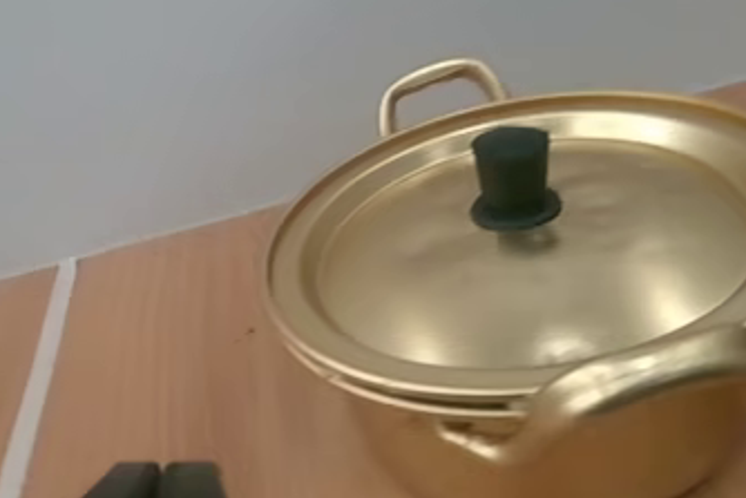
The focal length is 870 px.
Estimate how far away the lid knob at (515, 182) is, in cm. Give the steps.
Physical span ≈ 3.0 cm
Edges: (515, 128), (515, 228)
Apparent span = 228 - 128 = 100 px
Depth = focal length × physical span / apparent span = 870 × 3.0 / 100 = 26.1 cm
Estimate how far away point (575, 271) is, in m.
0.241
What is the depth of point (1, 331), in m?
0.459
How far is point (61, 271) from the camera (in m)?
0.497
